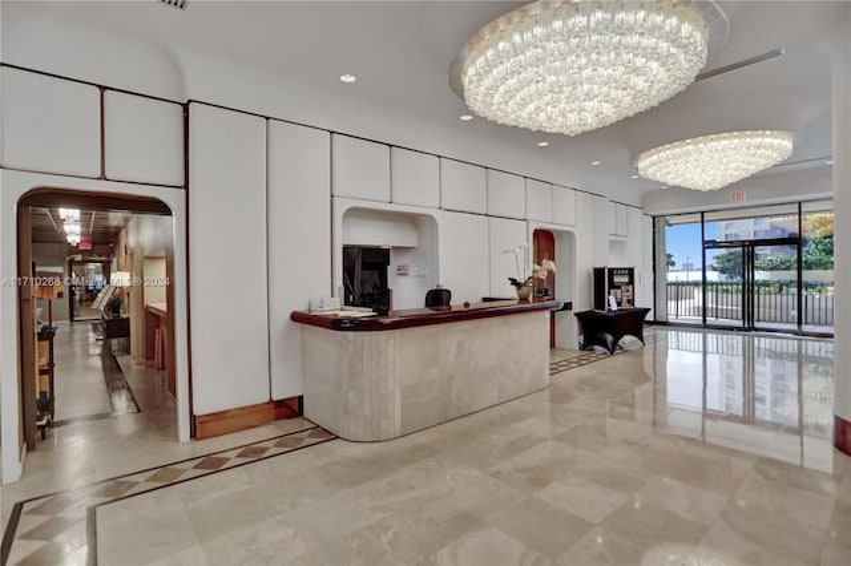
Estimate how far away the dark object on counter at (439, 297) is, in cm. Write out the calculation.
Endpoints: (424, 298), (451, 298)
Real size ≈ 37.3 cm
Size in the image = 451 − 424 = 27 px
Focal length ≈ 420 px
Depth = focal length × real size / size in the image = 420 × 37.3 / 27 = 580.2 cm
